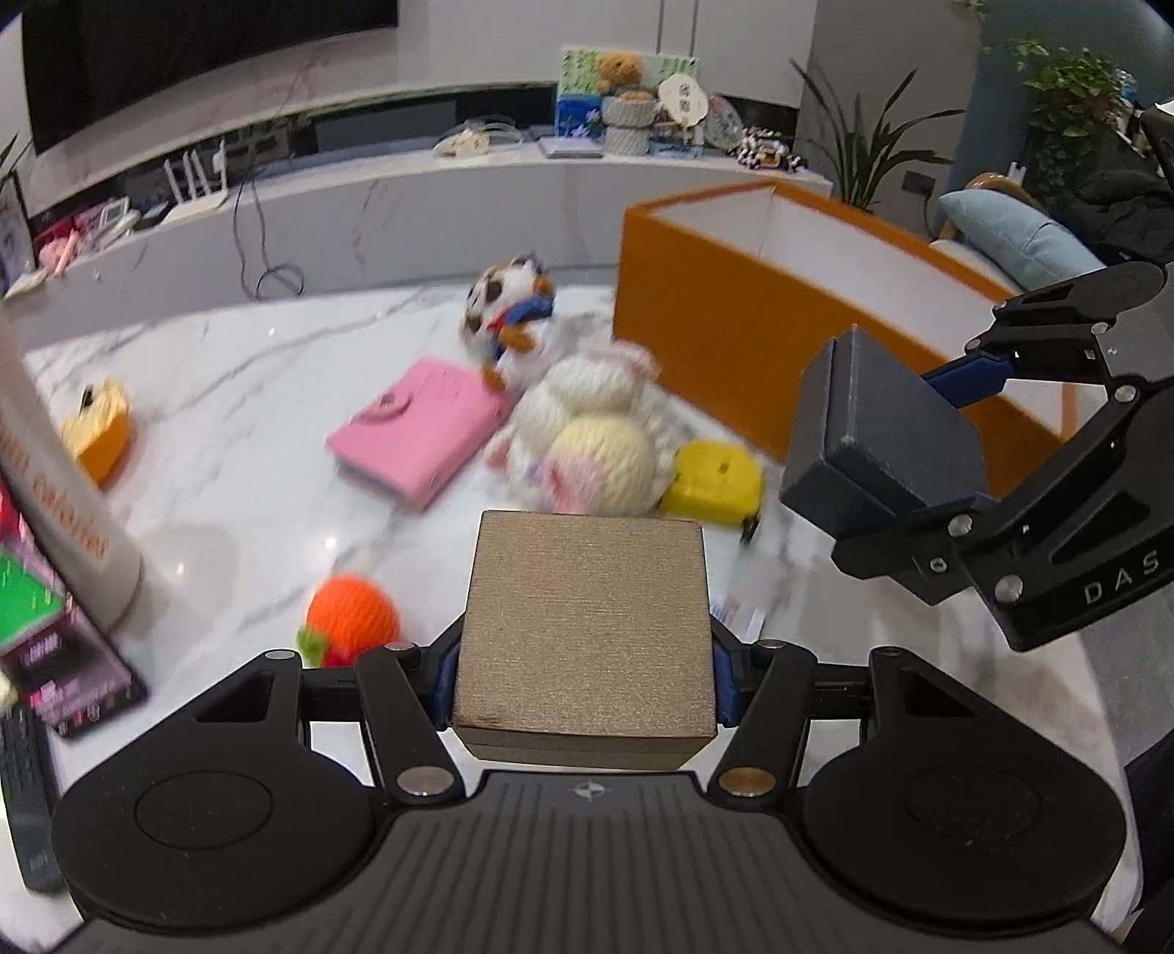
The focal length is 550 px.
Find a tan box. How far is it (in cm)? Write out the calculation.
Location: (582, 624)
Edges: (462, 633), (711, 649)
Size in the image = √((711 - 462)² + (649 - 633)²) = 250 px
Real size ≈ 5.6 cm
Depth = focal length · real size / size in the image = 550 · 5.6 / 250 = 12.3 cm
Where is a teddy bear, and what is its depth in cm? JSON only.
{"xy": [621, 72], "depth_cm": 113.0}
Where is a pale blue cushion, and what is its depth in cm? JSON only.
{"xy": [1020, 235], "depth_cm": 58.1}
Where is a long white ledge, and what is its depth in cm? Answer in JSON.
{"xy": [439, 191], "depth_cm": 115.8}
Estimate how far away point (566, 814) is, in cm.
5.2
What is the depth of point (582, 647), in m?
0.117
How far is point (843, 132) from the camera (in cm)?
130.5
